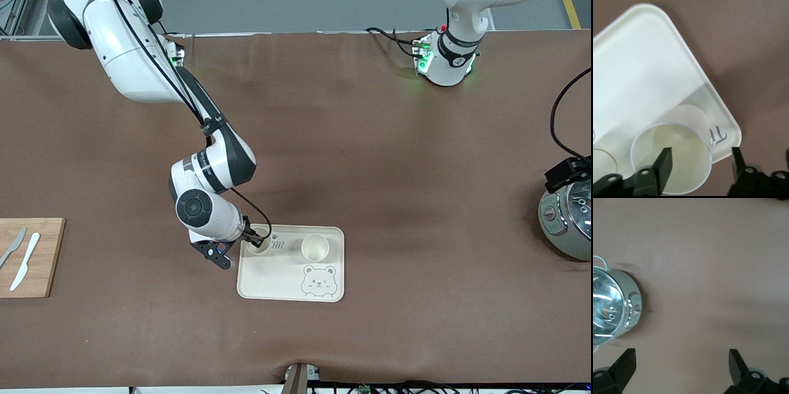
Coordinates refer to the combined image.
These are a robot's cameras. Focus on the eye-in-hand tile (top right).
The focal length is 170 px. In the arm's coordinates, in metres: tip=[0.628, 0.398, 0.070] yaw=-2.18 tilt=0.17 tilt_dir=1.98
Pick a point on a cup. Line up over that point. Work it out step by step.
Cup: pixel (681, 161)
Going straight down, the gripper lands at: (708, 125)
Offset right in the picture ≈ -0.028 m
Offset up in the picture ≈ -0.027 m
Picture right, in the arm's axes = (cos(yaw), sin(yaw)) = (cos(-2.18), sin(-2.18)) = (-0.572, -0.820)
Picture up, in the arm's axes = (-sin(yaw), cos(yaw)) = (0.820, -0.572)
Move = offset right × picture right + offset up × picture up = -0.028 × (-0.572, -0.820) + (-0.027) × (0.820, -0.572) = (-0.006, 0.038) m
Goal = tip + move = (0.628, 0.398) + (-0.006, 0.038) = (0.622, 0.436) m
Distance to move = √((-0.006)² + 0.038²) = 0.038 m
Lined up to begin with (within 0.02 m)? 0.038 ≥ 0.02, so no
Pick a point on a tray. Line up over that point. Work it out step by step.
Tray: pixel (630, 68)
Going straight down, the gripper lands at: (708, 125)
Offset right in the picture ≈ -0.100 m
Offset up in the picture ≈ 0.079 m
Picture right, in the arm's axes = (cos(yaw), sin(yaw)) = (cos(-2.18), sin(-2.18)) = (-0.572, -0.820)
Picture up, in the arm's axes = (-sin(yaw), cos(yaw)) = (0.820, -0.572)
Move = offset right × picture right + offset up × picture up = -0.100 × (-0.572, -0.820) + 0.079 × (0.820, -0.572) = (0.122, 0.037) m
Goal = tip + move = (0.628, 0.398) + (0.122, 0.037) = (0.750, 0.435) m
Distance to move = √(0.122² + 0.037²) = 0.127 m
Lined up to begin with (within 0.02 m)? 0.127 ≥ 0.02, so no
